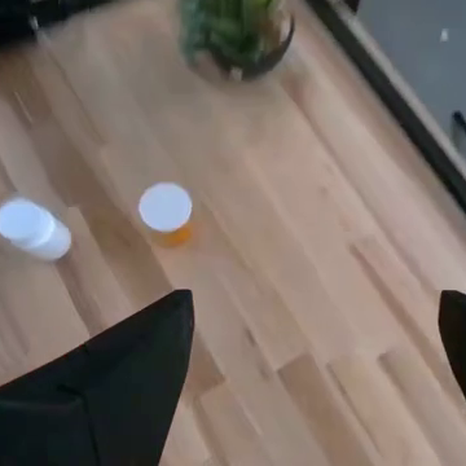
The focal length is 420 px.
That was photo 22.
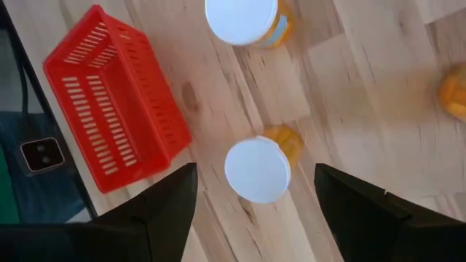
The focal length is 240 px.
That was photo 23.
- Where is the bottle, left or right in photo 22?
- left
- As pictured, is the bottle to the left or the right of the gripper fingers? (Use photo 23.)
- right
